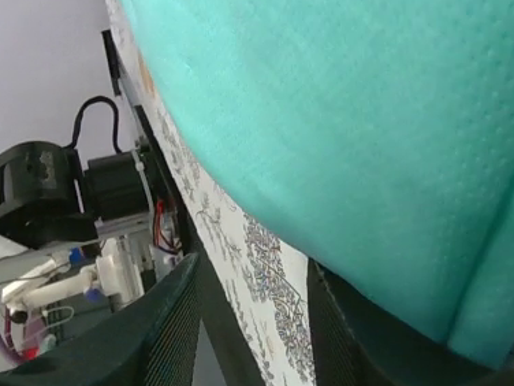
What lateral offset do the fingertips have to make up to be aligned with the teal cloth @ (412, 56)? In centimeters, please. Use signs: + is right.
+2.4
